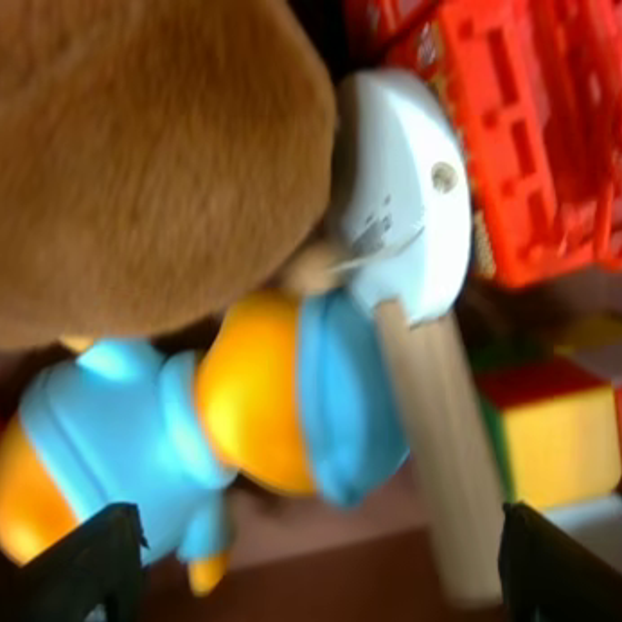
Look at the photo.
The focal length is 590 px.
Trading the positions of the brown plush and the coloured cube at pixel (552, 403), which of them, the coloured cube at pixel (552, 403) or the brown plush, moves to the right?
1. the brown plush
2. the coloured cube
1
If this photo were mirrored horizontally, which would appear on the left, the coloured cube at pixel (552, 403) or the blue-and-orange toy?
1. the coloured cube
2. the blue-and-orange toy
1
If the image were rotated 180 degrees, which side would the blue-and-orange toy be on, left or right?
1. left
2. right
2
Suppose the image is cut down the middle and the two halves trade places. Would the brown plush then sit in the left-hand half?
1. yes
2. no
2
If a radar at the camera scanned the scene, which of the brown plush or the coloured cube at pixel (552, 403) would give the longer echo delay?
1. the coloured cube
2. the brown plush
1
